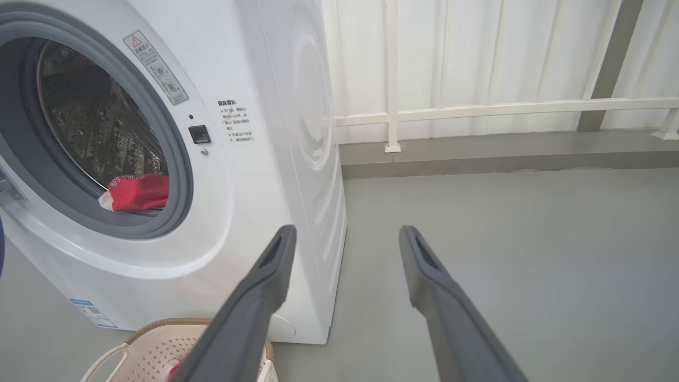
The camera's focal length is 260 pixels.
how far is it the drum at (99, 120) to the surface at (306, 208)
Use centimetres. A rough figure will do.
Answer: around 52 cm
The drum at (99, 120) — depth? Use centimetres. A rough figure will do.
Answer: around 54 cm
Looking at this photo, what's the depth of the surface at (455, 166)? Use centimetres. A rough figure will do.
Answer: around 102 cm
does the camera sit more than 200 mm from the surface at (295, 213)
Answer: yes
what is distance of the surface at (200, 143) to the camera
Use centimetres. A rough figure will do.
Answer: around 32 cm
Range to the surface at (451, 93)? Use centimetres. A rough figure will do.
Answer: around 103 cm
